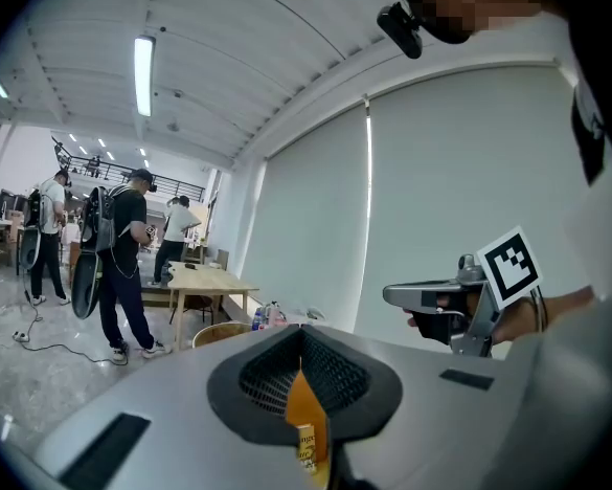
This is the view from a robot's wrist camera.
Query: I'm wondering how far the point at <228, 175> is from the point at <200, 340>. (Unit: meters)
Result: 3.42 metres or so.
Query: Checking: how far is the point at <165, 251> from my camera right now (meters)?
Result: Roughly 2.18 metres from the viewpoint.
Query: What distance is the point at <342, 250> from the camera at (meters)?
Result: The point at <342, 250> sits about 1.14 metres away.
